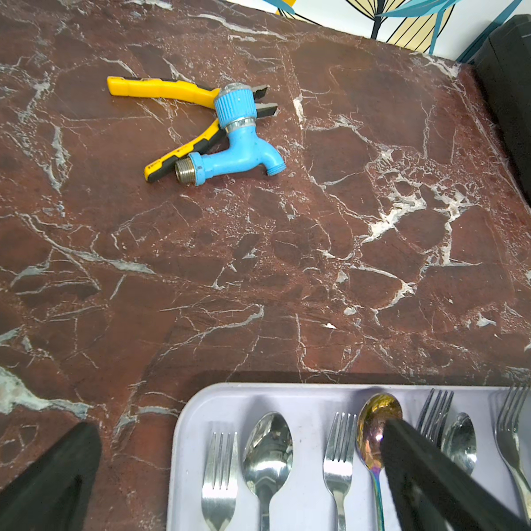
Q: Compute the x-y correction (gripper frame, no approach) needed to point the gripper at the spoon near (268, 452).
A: right: 0.019 meters, down: 0.111 meters
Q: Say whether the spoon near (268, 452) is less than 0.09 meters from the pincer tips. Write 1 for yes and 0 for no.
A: 0
